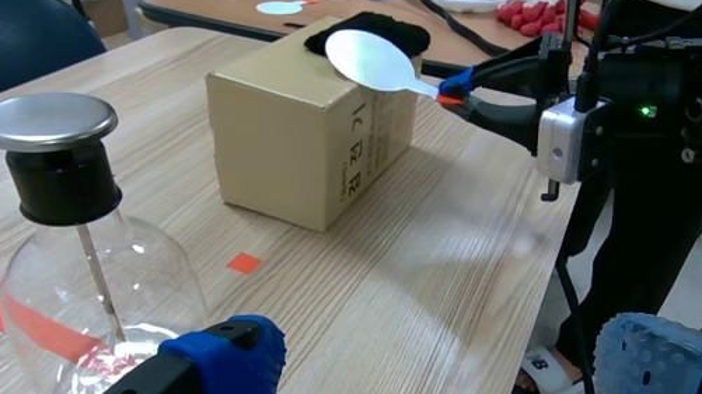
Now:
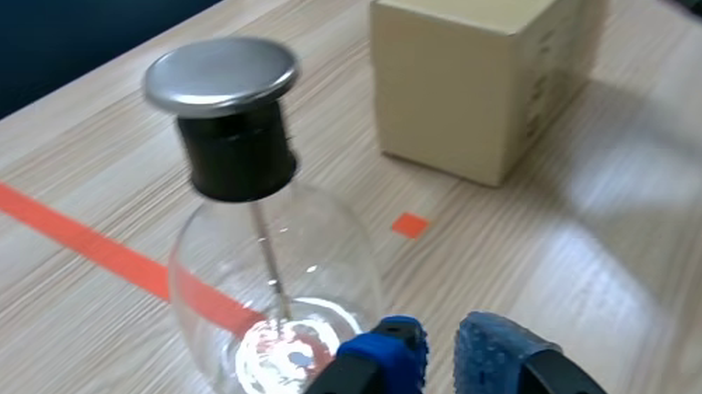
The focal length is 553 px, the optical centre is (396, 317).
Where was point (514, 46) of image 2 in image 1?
[326, 117]
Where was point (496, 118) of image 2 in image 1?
[316, 174]
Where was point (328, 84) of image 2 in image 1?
[179, 143]
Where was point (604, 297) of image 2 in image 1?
[404, 322]
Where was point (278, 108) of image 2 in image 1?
[103, 149]
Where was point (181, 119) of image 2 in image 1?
[10, 153]
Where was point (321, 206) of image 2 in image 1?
[145, 235]
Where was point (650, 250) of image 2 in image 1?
[445, 282]
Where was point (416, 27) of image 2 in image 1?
[246, 97]
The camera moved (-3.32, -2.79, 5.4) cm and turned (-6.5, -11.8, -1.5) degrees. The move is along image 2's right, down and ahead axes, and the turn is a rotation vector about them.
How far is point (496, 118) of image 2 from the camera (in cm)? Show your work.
Same point in image 1: (316, 174)
Lens distortion: small
With the camera's turn undone = (316, 174) rotated by (6.5, 11.8, 1.5) degrees = (434, 105)
Parallax in x = 434 - 496 = -62 px
Pixels from centre = 434 - 396 = 38 px
Depth = (focal length · move right - pixels from centre · move ahead) / parallax = (553 · (-3.32) - 38 · 5.4) / (-62) = (-1835.96 - 205.2) / (-62) = -2041.16 / (-62) = 32.9 cm
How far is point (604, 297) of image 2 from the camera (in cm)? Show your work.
Same point in image 1: (404, 322)
Lens distortion: small
With the camera's turn undone = (404, 322) rotated by (6.5, 11.8, 1.5) degrees = (521, 260)
Parallax in x = 521 - 604 = -83 px
Pixels from centre = 521 - 396 = 125 px
Depth = (focal length · move right - pixels from centre · move ahead) / parallax = (553 · (-3.32) - 125 · 5.4) / (-83) = (-1835.96 - 675) / (-83) = -2510.96 / (-83) = 30.3 cm
